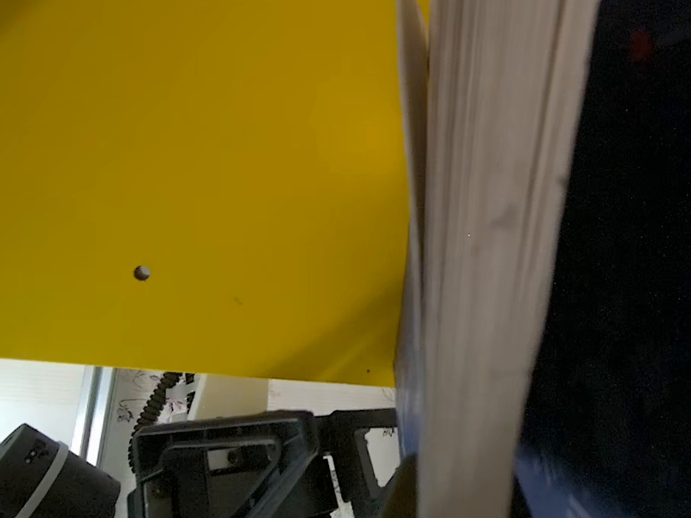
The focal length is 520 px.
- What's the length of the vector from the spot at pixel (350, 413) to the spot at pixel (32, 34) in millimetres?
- Around 235 mm, point to point.
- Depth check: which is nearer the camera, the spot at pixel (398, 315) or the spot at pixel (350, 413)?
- The spot at pixel (398, 315) is closest.
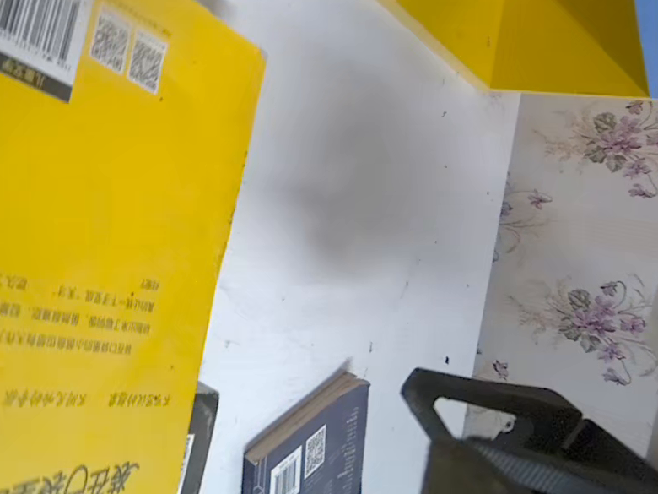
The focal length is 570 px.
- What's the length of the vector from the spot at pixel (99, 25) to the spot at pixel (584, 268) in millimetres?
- Around 793 mm, point to point.
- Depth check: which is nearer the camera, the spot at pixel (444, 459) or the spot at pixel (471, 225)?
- The spot at pixel (444, 459) is closest.
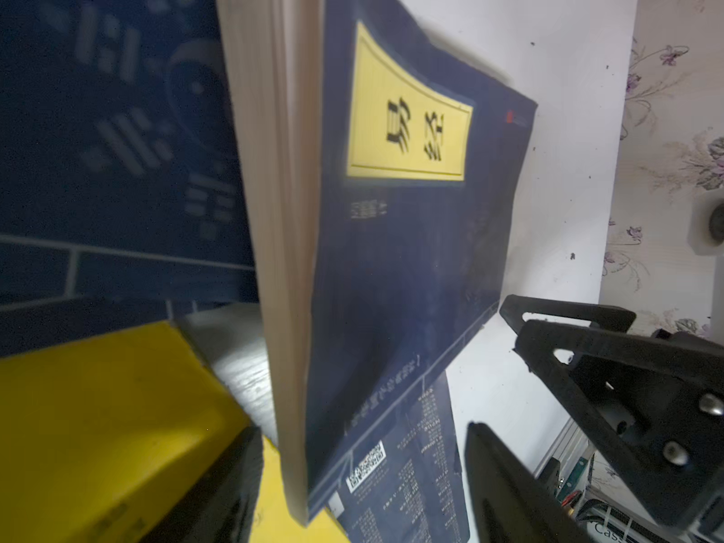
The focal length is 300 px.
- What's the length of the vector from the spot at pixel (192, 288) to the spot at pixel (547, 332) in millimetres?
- Around 143 mm, point to point.
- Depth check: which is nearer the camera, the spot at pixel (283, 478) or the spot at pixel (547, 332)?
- The spot at pixel (283, 478) is closest.
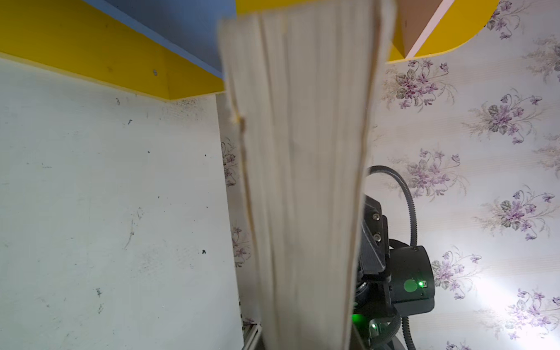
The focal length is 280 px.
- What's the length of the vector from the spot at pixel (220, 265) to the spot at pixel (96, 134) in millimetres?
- Around 355 mm, point to point.
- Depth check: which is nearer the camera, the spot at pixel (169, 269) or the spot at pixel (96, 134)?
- The spot at pixel (96, 134) is closest.
